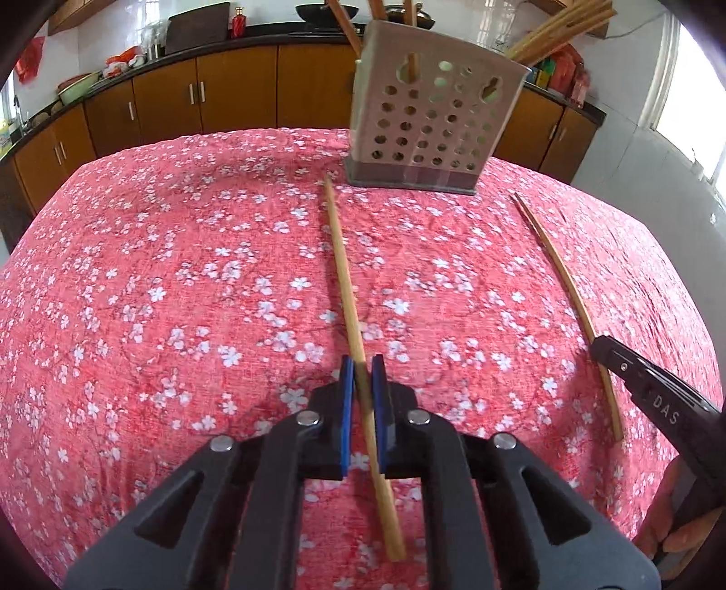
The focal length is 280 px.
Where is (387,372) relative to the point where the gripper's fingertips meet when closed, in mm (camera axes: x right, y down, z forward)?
(13, 2, 1)

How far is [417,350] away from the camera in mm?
141

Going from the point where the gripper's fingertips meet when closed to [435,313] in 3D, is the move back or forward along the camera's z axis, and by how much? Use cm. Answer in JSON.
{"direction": "forward", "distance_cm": 2.6}

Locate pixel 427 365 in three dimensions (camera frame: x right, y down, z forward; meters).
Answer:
(0.033, 0.035, 0.136)

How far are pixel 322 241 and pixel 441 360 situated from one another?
10.5 cm

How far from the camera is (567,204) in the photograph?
0.306 metres

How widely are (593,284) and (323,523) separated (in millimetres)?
288

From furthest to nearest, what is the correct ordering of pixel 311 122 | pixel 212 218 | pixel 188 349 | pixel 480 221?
pixel 311 122 → pixel 480 221 → pixel 212 218 → pixel 188 349

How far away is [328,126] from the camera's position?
1150 millimetres

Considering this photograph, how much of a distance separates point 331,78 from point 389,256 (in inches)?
47.90

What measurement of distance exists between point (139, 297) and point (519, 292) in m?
0.255

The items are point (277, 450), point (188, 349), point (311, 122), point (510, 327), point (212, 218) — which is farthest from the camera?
point (311, 122)

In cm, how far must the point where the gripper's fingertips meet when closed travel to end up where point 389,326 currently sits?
2.9

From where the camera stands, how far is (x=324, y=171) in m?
0.237

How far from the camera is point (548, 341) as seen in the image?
0.155 m

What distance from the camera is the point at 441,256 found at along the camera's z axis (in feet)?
0.614

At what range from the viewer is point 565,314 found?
17.2cm

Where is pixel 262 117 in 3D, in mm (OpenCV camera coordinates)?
(-468, -837, 1048)

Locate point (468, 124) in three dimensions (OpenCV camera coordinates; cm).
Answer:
(8.8, -14.3, 18.7)

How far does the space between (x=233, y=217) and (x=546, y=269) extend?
0.845 ft

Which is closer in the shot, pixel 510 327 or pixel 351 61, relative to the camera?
pixel 510 327

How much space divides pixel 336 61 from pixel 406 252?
1.211 m

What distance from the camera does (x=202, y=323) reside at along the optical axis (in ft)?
0.435

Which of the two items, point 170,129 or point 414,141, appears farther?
point 170,129

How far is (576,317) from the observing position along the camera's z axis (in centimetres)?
17.2

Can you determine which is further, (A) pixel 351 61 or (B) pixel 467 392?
(A) pixel 351 61

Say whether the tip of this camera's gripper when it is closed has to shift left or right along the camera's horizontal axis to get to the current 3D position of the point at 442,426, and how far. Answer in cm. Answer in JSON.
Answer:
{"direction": "right", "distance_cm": 2.3}
